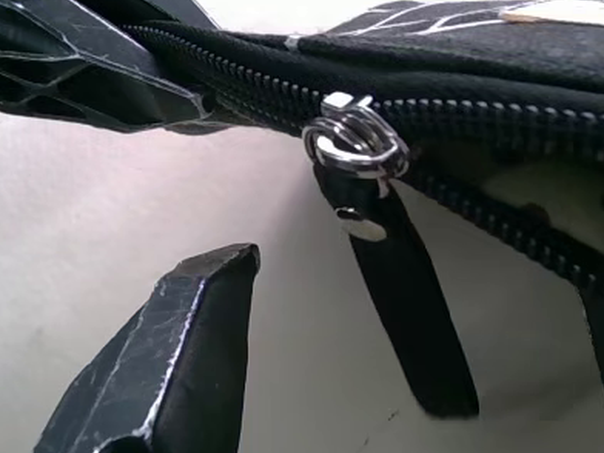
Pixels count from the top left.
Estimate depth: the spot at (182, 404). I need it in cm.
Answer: 6.6 cm.
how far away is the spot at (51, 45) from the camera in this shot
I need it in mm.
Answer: 100 mm.
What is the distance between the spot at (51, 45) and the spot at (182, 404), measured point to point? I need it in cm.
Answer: 6.4 cm.
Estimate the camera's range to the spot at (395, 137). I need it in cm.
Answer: 7.2 cm.
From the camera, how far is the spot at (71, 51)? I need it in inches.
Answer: 3.9 in.
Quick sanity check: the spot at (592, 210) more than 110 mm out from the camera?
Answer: No.
